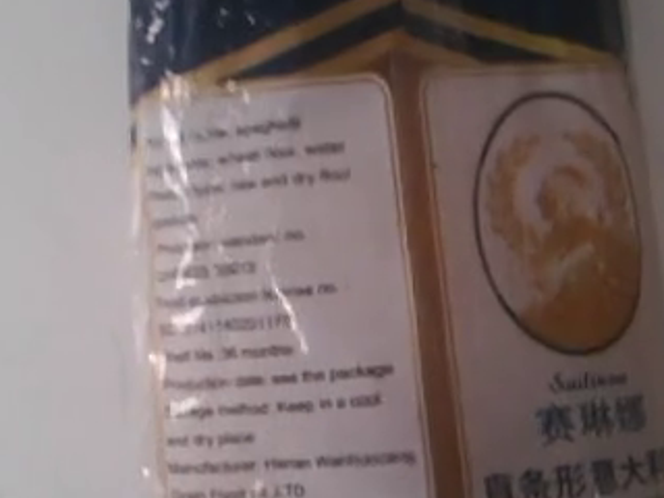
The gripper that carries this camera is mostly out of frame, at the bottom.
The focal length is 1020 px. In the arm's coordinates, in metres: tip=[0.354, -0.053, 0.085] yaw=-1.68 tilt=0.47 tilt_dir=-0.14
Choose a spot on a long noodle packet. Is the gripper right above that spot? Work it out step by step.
Long noodle packet: at (416, 467)
Going straight down, the gripper lands at: (320, 443)
Gap right in the image ≈ 0.014 m
Gap up in the image ≈ -0.003 m
Image right, in the arm's axes = (cos(yaw), sin(yaw)) = (cos(-1.68), sin(-1.68)) = (-0.109, -0.994)
Image up, in the arm's axes = (-sin(yaw), cos(yaw)) = (0.994, -0.109)
Move = gap right · image right + gap up · image up = 0.014 · (-0.109, -0.994) + (-0.003) · (0.994, -0.109) = (-0.005, -0.014) m
Target = tip + move = (0.354, -0.053) + (-0.005, -0.014) = (0.349, -0.067) m
Length of the move = √((-0.005)² + (-0.014)²) = 0.015 m
Lined up (within 0.02 m)? 0.015 < 0.02, so yes
